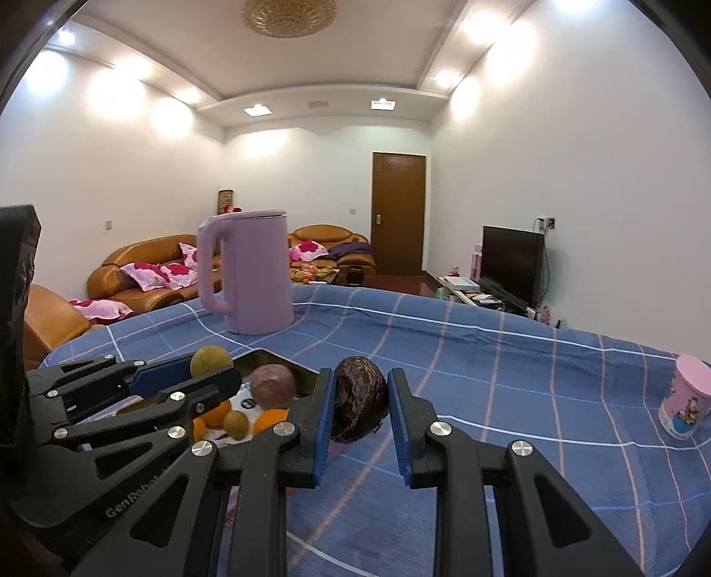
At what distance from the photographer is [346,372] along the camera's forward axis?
0.118 m

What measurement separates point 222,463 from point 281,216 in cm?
43.9

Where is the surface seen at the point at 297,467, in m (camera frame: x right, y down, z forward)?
(-0.017, 0.045, 0.065)

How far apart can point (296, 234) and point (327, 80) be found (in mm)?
2288

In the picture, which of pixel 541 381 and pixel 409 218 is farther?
pixel 409 218

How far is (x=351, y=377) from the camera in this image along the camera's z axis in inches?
4.54

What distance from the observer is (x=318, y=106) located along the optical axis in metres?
3.304

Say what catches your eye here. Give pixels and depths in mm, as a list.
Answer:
- dark wrinkled purple fruit (360, 400): 108 mm

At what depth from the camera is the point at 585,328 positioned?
1029 millimetres

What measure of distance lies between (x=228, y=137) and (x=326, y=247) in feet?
9.235

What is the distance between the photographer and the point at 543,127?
3.828 feet

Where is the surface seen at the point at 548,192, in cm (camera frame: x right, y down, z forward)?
(117.6, -70.1, 128.2)

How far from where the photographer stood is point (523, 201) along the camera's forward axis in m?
1.582

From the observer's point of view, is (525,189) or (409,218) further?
(409,218)

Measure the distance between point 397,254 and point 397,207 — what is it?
0.758 m

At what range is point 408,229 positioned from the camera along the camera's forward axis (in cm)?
426.0

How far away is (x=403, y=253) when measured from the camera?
437.5 cm

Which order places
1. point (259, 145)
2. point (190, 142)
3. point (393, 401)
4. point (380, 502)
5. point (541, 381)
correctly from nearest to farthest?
point (393, 401) < point (380, 502) < point (541, 381) < point (190, 142) < point (259, 145)
